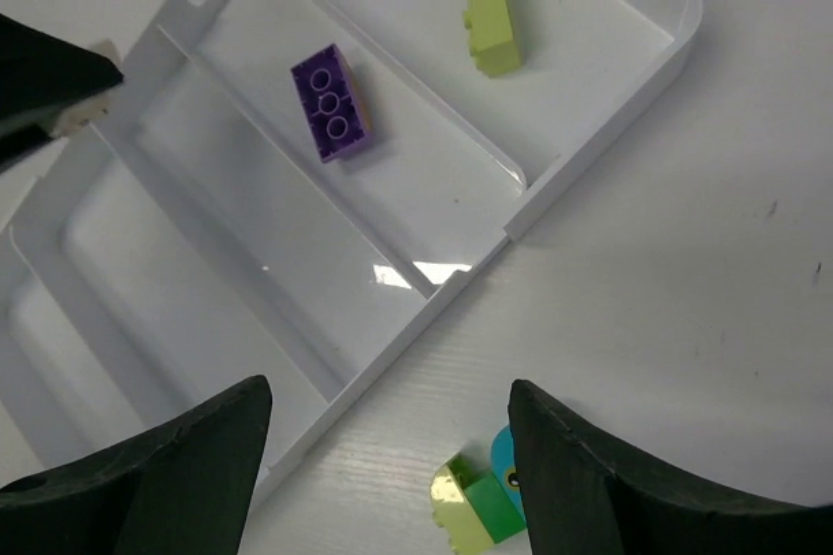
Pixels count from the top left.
Someone named the side of the purple lego near (338, 123) that the green lego near (494, 48) is on and got it wrong. Which side did they name, right or left? left
If a box is put right beside the green lego near (494, 48) on its left-hand side in the picture, is it horizontally closer to the purple lego near (338, 123) than the green lego near (494, 48) is? yes
